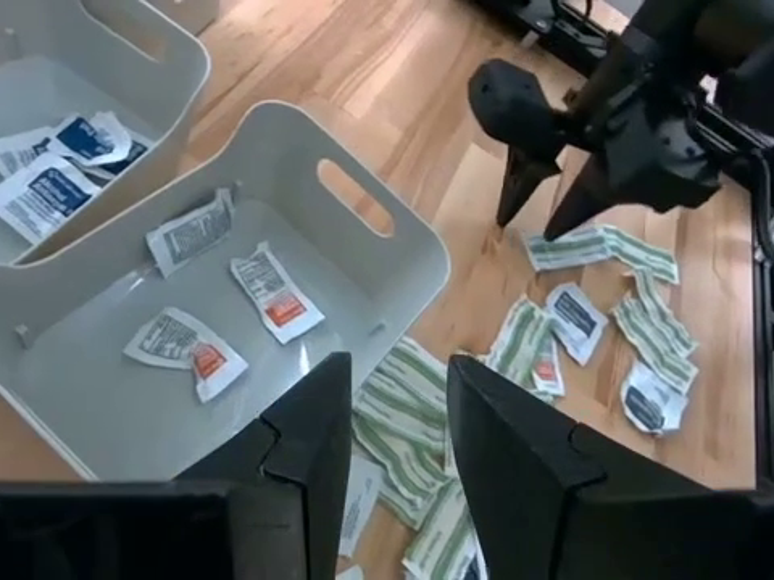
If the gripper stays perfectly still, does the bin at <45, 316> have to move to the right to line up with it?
Yes.

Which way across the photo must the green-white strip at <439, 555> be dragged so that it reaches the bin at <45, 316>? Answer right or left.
Left.

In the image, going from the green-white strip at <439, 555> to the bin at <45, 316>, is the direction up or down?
Up.

